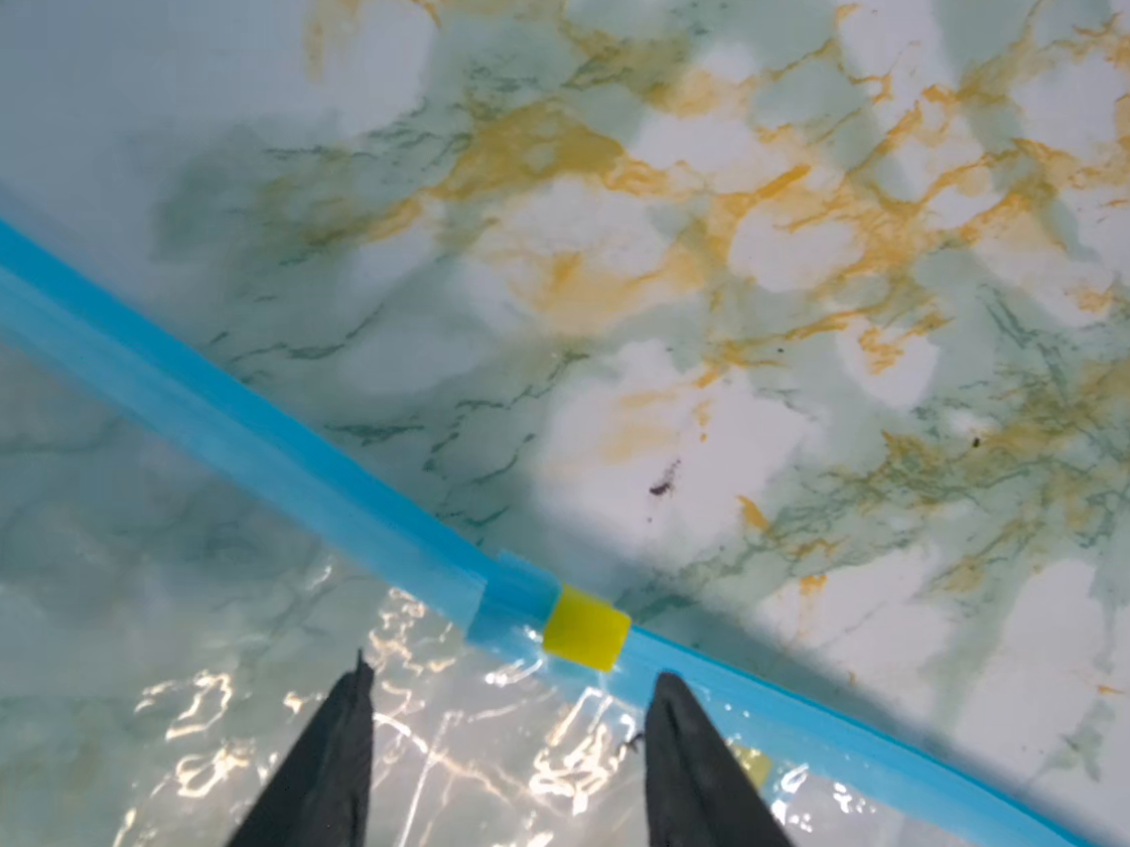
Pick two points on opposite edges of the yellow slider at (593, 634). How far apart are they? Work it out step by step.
Real span ~ 1.5 cm
Opposite edges: (550, 616), (622, 647)
Span in pixels = sqrt((622 - 550)**2 + (647 - 616)**2) = 78 px
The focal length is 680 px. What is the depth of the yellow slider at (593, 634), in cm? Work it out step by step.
Distance from the camera = focal length * real span / span in pixels = 680 * 1.5 / 78 = 13.1 cm
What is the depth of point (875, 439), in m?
0.151
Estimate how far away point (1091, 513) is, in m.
0.172
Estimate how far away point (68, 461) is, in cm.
10.7
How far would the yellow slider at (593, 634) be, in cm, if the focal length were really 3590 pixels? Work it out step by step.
Distance from the camera = focal length * real span / span in pixels = 3590 * 1.5 / 78 = 69.0 cm
